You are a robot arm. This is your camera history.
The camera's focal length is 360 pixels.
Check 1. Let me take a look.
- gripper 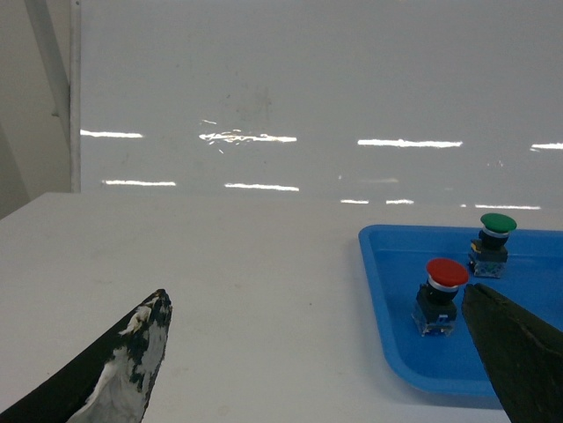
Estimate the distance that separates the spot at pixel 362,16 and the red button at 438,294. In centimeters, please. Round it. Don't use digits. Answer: fifty-one centimetres
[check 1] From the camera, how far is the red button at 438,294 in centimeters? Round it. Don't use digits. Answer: thirty-three centimetres
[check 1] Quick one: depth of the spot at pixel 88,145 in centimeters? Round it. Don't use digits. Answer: sixty-seven centimetres
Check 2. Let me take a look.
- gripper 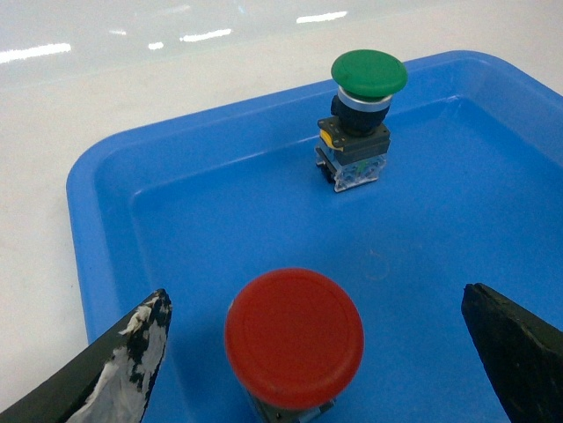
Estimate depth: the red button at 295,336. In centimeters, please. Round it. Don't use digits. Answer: nine centimetres
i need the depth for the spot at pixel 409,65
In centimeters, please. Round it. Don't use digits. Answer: twenty-seven centimetres
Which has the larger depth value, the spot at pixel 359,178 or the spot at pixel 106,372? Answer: the spot at pixel 359,178
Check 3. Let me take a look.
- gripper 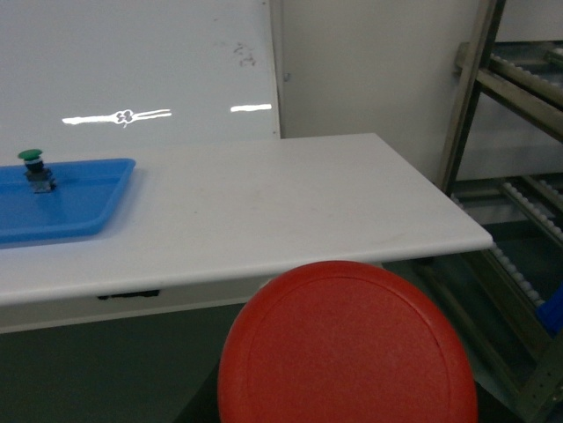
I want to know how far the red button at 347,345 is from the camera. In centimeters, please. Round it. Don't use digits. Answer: seven centimetres
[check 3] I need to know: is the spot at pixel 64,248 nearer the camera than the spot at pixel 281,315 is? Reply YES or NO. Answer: NO
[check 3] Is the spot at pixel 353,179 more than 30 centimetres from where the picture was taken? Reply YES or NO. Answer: YES
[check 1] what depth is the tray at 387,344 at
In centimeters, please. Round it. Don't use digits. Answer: thirty-two centimetres
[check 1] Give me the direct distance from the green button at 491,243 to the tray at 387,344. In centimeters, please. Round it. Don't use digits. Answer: twenty-one centimetres
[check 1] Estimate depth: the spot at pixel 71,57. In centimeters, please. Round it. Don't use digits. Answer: sixty-five centimetres
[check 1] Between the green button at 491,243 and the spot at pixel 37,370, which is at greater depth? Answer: the green button at 491,243
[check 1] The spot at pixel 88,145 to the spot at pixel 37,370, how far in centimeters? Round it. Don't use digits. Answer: forty-six centimetres
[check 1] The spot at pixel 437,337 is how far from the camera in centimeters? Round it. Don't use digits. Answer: thirty-six centimetres
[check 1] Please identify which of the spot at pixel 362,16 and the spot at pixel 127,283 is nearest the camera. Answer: the spot at pixel 127,283
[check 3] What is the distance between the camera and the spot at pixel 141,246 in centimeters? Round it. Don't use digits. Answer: fifty-three centimetres
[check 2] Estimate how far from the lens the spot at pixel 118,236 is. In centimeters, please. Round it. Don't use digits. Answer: eighteen centimetres
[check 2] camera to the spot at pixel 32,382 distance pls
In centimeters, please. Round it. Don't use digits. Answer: fifteen centimetres
